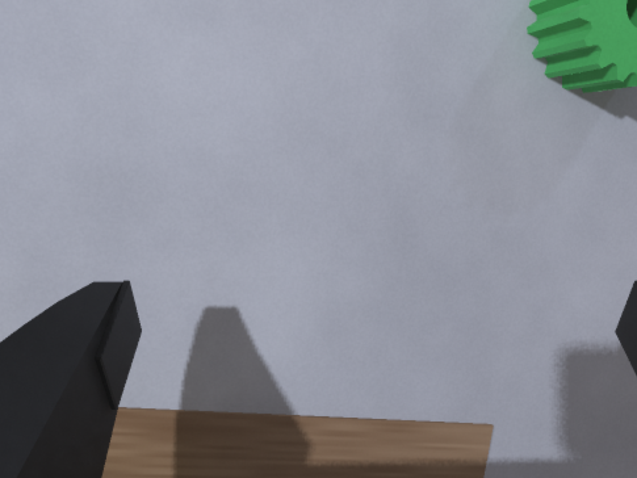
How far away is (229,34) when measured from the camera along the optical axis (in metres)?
0.154

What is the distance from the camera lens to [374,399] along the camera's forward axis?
0.176 meters

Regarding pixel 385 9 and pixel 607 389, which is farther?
pixel 607 389

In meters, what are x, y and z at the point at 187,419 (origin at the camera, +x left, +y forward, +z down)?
(0.033, 0.162, 0.046)

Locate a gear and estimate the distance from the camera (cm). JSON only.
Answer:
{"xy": [599, 22], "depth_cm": 15.4}

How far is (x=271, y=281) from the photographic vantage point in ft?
0.539

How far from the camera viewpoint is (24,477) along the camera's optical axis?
0.264ft

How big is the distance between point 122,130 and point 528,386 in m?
0.132

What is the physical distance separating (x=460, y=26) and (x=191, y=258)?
90mm

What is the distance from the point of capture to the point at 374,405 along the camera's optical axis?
6.94 inches

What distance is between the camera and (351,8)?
6.32 inches

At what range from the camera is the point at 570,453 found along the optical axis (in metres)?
0.195

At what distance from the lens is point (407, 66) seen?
16.6cm

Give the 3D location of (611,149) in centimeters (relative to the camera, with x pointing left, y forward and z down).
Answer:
(-8.2, 18.4, -2.5)

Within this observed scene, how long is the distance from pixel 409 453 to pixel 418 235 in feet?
0.201

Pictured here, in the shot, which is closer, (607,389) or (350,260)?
(350,260)

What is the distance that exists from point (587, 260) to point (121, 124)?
13.3 centimetres
